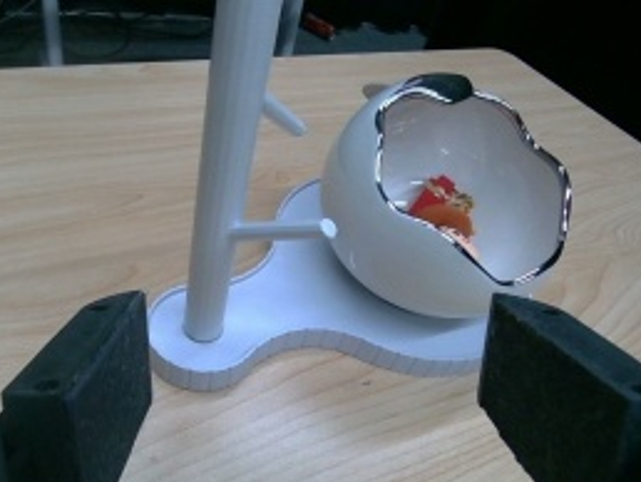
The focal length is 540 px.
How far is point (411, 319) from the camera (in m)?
0.31
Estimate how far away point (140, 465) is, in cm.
23.6
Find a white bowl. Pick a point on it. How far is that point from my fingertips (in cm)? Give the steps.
Where the fingertips would meet: pixel (312, 334), depth ~ 11.4 cm
White bowl: pixel (431, 130), depth ~ 33.3 cm
Forward = object depth - fingertip depth = 33.3 - 11.4 = 21.9 cm
Right of the fingertips ~ 9.2 cm
Down from the fingertips ~ -11.2 cm
Total distance = sqrt(forward**2 + right**2 + down**2) = sqrt(21.9**2 + 9.2**2 + (-11.2)**2) = 26.3 cm
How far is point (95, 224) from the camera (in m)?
0.33
